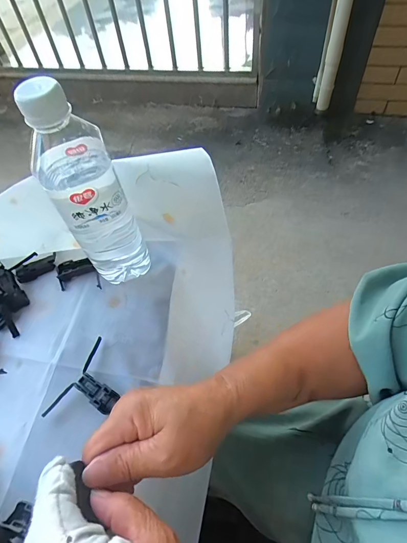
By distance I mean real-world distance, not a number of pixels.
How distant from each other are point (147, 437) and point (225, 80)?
5.191 ft

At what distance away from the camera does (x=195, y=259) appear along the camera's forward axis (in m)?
0.372

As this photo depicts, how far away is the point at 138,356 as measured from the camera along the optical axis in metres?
0.336

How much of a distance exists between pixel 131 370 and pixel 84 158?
0.682 feet

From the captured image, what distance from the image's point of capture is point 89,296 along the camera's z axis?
37.6 cm

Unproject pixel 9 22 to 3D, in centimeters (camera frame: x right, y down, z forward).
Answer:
(-89.3, -115.0, 153.1)

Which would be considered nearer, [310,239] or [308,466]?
[308,466]

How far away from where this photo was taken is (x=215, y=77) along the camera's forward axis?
1.495 meters

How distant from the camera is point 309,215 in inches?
43.86

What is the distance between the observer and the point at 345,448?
0.313 metres

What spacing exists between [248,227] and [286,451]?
852 millimetres

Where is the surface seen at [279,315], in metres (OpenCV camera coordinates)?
(0.213, 0.122, 0.925)

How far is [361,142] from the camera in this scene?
4.263 ft

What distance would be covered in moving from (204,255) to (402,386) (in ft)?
0.714

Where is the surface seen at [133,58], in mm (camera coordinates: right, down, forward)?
(-334, -1018, 1587)

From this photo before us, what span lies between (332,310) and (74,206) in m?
0.265

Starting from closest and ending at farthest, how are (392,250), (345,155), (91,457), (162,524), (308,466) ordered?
(162,524) < (91,457) < (308,466) < (392,250) < (345,155)

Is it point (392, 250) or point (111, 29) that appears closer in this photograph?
point (392, 250)

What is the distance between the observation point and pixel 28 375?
33.5 centimetres

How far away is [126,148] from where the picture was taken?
4.860ft

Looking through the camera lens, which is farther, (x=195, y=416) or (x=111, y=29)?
(x=111, y=29)

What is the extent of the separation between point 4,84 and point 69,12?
57.1cm

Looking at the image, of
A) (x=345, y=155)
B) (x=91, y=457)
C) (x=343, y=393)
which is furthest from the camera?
(x=345, y=155)
